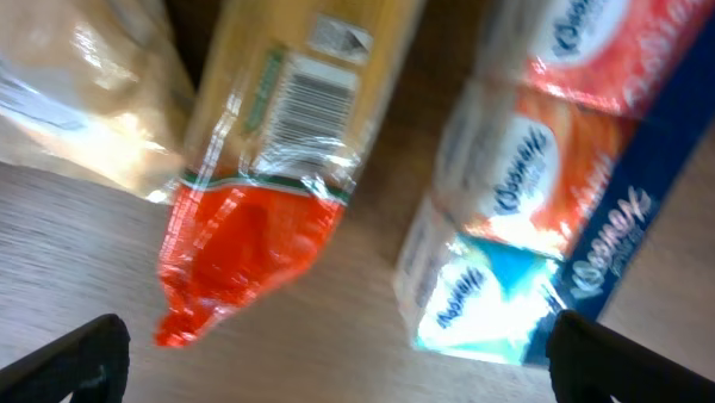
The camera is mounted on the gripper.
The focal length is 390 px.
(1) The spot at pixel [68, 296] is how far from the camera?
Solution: 0.205 m
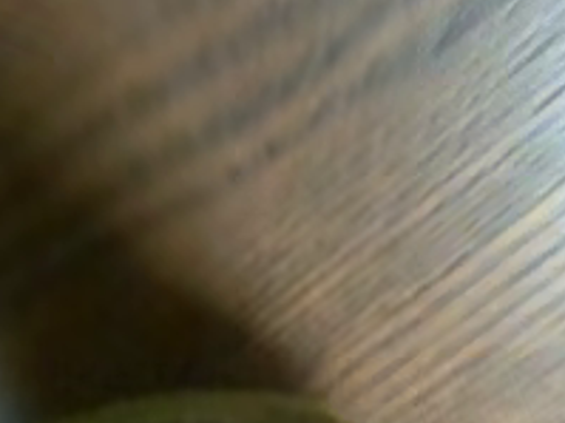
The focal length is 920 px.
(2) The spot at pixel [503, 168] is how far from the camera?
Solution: 0.101 m
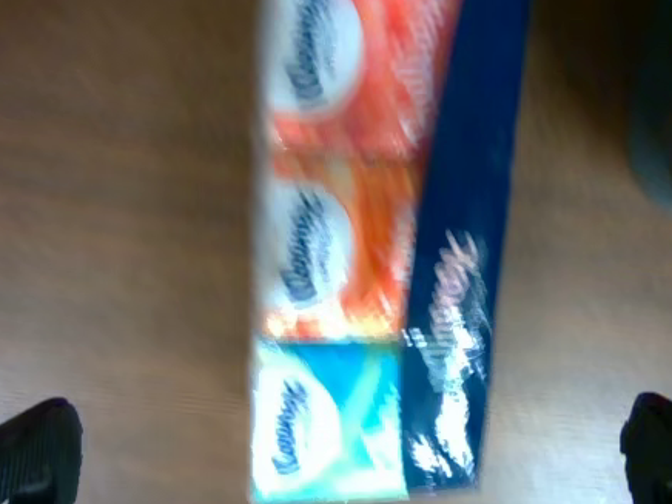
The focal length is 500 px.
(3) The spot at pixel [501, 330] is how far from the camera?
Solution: 0.205 m
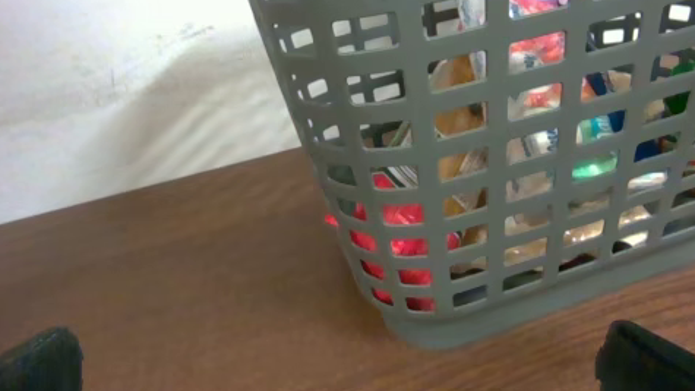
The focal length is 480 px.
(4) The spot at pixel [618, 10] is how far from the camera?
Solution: 0.192 m
